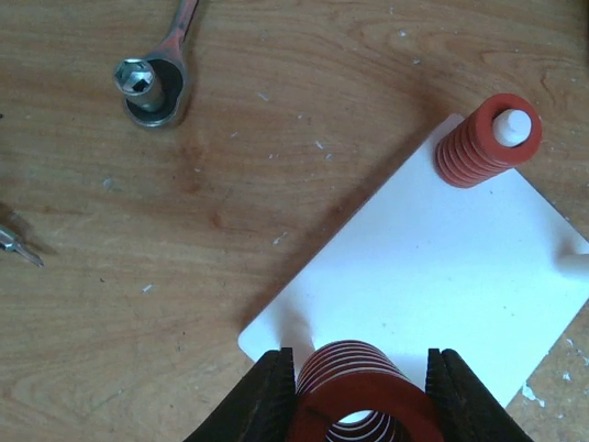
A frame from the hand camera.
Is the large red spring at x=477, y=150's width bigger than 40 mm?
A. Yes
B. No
B. No
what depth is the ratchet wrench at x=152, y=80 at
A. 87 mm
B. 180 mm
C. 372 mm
B. 180 mm
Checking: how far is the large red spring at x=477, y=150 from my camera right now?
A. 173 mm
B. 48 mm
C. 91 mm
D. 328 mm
A. 173 mm
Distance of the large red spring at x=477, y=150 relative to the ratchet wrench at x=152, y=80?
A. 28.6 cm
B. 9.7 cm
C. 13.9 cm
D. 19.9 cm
C. 13.9 cm
